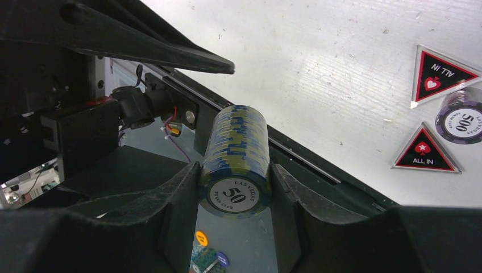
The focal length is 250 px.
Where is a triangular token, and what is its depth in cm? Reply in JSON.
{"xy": [424, 156], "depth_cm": 29.4}
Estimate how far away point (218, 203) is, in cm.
13.0
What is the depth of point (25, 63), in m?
0.115
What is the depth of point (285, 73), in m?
0.386
